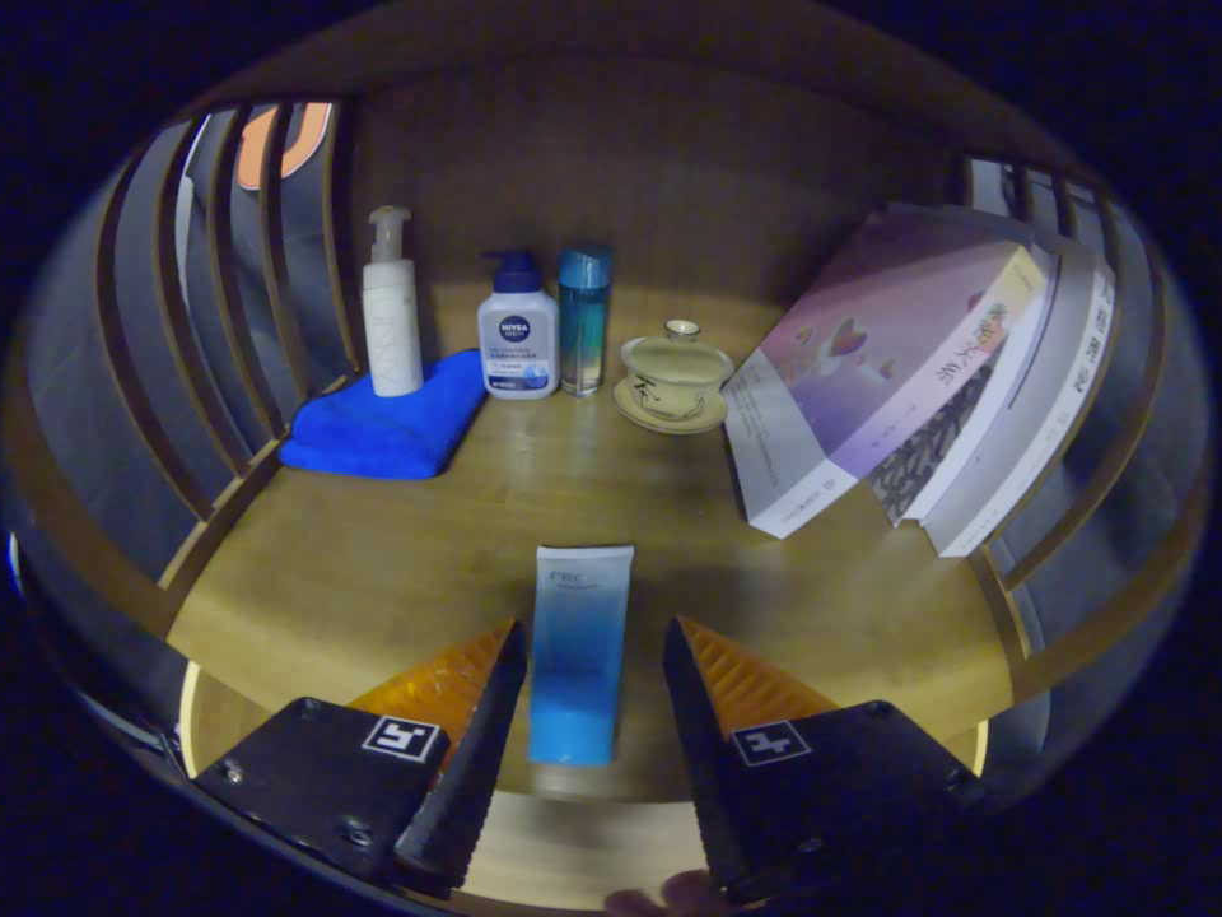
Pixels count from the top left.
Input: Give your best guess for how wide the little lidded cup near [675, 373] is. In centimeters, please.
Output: 6.6
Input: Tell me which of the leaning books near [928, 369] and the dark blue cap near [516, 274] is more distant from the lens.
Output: dark blue cap
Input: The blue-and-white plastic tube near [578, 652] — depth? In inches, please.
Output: 5.7
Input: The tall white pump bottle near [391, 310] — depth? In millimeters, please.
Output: 264
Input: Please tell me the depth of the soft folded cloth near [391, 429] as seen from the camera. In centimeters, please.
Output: 24.7
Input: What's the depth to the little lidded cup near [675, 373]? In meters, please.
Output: 0.259
